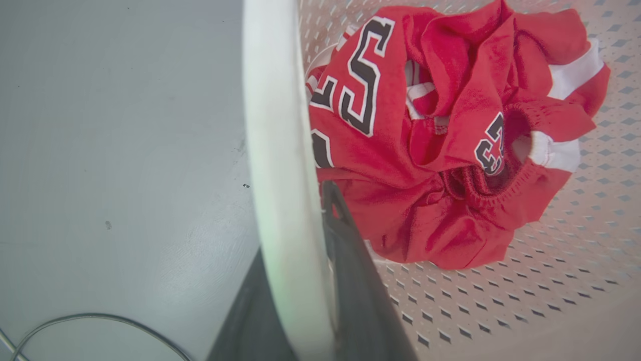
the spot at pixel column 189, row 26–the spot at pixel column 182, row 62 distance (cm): 6
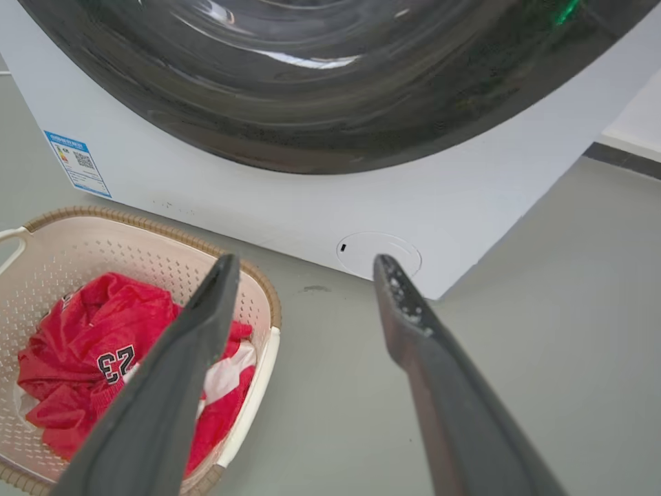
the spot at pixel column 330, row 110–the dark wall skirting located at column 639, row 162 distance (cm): 101
